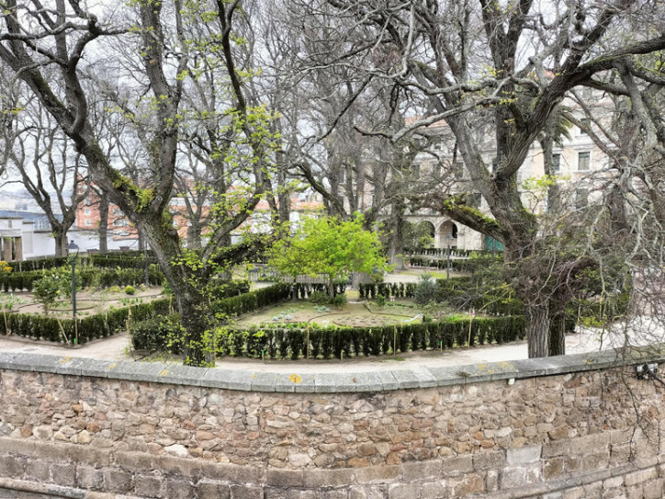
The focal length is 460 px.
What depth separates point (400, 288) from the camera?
779 inches

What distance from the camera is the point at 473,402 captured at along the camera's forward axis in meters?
5.44

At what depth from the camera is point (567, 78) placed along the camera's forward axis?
635 centimetres

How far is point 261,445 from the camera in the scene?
5.06 meters

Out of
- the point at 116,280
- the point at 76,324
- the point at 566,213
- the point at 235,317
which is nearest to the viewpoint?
the point at 566,213

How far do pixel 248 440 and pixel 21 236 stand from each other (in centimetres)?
3524

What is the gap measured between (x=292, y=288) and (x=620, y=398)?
14509mm

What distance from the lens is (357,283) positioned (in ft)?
67.3

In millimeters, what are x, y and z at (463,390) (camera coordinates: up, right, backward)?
(-1604, 1481, -5400)

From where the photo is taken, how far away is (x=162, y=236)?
7.31 m

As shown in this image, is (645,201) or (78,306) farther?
(78,306)

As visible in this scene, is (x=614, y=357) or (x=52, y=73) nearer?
(x=614, y=357)

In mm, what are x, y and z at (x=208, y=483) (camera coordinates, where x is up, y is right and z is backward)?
(-2610, -1393, -5076)

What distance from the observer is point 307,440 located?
5.05 m

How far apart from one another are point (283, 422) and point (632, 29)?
7.07 metres

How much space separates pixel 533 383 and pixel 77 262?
1067 inches

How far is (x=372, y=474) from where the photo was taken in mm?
5124

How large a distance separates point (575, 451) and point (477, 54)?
821 cm

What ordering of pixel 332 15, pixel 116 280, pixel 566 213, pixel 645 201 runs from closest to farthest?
pixel 645 201
pixel 566 213
pixel 332 15
pixel 116 280

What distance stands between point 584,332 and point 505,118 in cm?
910

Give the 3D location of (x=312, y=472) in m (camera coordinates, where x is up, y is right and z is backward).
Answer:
(-2.43, -0.22, -5.03)

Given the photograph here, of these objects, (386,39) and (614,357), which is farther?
(386,39)

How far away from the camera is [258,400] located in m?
5.03
